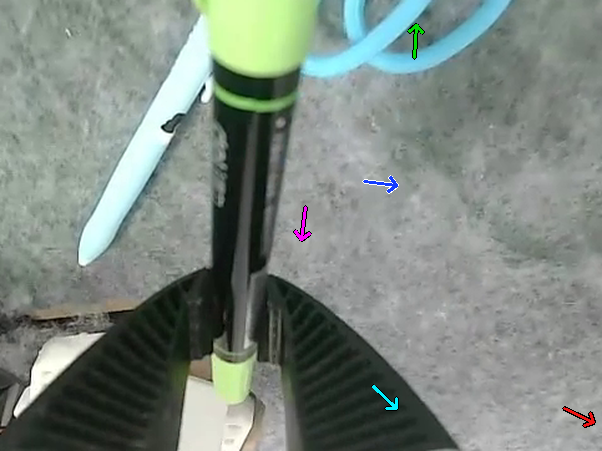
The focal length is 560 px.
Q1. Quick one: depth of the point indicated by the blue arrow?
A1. 19.8 cm.

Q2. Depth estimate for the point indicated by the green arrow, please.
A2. 16.4 cm.

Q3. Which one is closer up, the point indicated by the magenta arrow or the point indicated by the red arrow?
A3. The point indicated by the magenta arrow.

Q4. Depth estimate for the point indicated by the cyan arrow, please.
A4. 9.3 cm.

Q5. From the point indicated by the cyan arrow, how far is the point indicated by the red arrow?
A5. 22.3 cm.

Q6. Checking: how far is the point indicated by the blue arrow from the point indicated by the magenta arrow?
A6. 4.1 cm.

